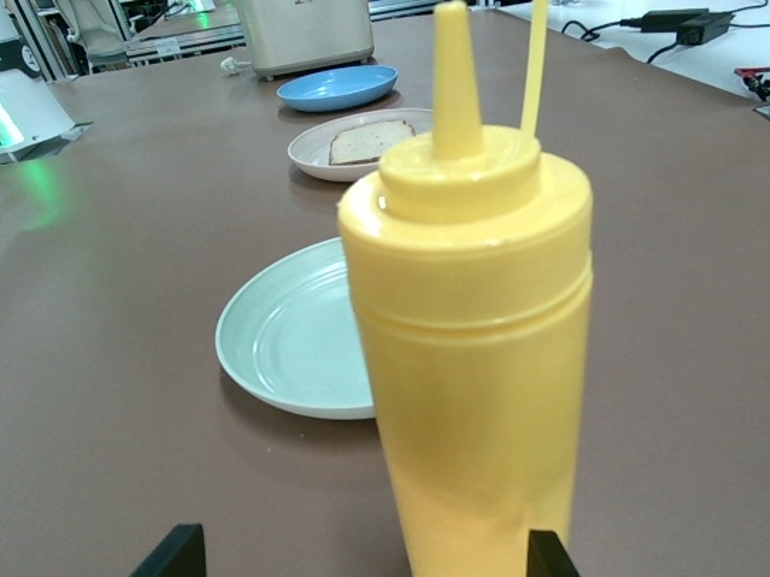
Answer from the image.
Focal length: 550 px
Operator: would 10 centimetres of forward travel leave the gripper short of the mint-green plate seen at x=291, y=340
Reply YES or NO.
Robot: YES
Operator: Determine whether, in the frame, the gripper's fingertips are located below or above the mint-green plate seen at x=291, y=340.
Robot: below
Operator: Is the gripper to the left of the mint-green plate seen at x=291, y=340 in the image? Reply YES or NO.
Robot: NO
